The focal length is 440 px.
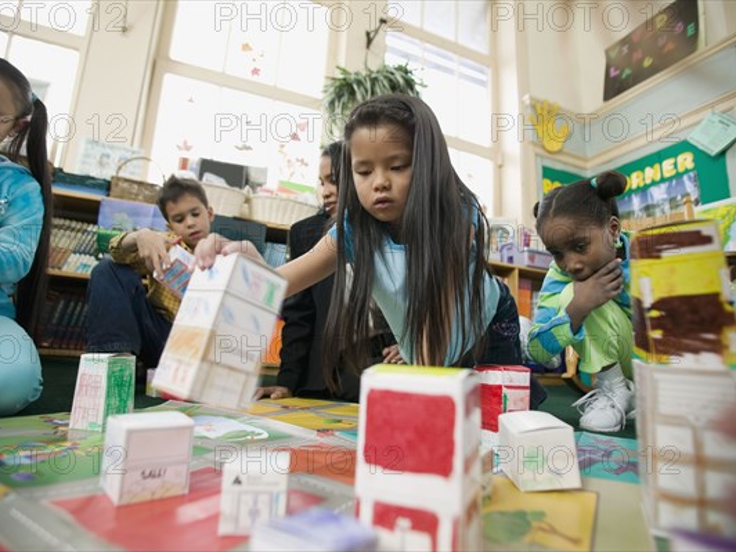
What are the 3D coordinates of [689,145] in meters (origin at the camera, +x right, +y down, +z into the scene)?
(1.90, -0.77, 2.67)

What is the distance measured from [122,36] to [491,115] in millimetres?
2585

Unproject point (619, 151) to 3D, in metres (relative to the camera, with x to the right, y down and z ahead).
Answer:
(1.80, -0.89, 3.21)

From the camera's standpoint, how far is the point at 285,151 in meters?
2.55

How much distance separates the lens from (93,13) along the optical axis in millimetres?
2113

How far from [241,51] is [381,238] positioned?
2.27m

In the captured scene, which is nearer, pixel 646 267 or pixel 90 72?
pixel 646 267

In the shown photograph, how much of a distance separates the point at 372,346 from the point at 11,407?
0.85 meters

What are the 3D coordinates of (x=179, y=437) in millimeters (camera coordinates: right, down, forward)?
(-223, 191, 503)

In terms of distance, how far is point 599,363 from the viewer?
1.18 metres

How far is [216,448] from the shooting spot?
2.27 ft

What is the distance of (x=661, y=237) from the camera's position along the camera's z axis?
0.45m

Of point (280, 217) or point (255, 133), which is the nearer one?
point (280, 217)

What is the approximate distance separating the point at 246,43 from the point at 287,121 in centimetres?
53

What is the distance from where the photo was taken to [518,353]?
116 centimetres

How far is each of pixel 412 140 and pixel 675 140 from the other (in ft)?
8.93

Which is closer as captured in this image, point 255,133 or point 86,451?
point 86,451

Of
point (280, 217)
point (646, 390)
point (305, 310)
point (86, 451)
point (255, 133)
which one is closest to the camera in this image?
point (646, 390)

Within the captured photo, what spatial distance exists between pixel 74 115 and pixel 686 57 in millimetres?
3435

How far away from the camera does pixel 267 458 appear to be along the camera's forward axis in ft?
1.52

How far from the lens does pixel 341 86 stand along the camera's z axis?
2291mm

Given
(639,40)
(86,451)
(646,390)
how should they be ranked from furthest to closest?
(639,40)
(86,451)
(646,390)

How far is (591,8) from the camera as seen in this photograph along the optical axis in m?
3.60
